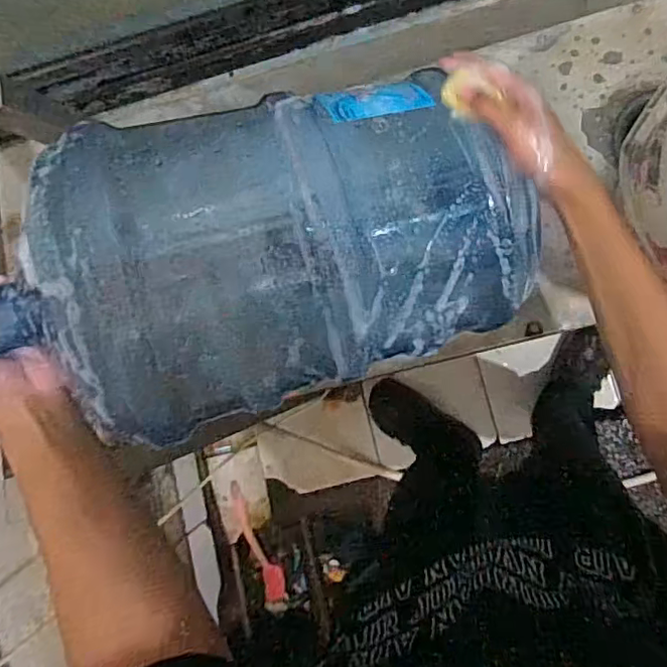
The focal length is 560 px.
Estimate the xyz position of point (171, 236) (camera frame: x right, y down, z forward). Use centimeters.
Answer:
(-10.5, -6.8, 38.9)

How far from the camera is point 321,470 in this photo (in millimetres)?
1558

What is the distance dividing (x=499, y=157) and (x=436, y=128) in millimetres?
56

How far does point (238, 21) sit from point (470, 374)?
3.225ft

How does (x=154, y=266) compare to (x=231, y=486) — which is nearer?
(x=154, y=266)

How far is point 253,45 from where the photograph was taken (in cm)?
71.6

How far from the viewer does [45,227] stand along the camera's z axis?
38.5 centimetres

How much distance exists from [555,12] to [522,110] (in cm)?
45.5

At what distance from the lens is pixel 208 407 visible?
1.469 feet

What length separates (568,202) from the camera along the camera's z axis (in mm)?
402

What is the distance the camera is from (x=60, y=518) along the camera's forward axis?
1.537 ft

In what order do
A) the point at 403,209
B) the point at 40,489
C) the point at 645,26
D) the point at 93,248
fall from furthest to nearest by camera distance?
the point at 645,26
the point at 40,489
the point at 403,209
the point at 93,248

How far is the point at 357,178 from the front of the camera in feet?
1.351

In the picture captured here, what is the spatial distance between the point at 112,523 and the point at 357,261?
0.874 feet

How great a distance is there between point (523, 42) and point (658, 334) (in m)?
0.436

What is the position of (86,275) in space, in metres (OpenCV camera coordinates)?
(-0.151, -0.041, 0.377)

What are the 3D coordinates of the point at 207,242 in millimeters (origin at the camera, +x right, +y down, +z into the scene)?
(-84, -66, 397)

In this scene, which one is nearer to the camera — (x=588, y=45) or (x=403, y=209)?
(x=403, y=209)

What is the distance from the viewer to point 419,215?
1.373 feet

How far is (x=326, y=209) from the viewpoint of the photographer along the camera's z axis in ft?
1.319

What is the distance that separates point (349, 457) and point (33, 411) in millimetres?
1122

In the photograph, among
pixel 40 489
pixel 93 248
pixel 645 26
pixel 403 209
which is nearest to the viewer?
pixel 93 248

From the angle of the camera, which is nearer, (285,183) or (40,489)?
(285,183)
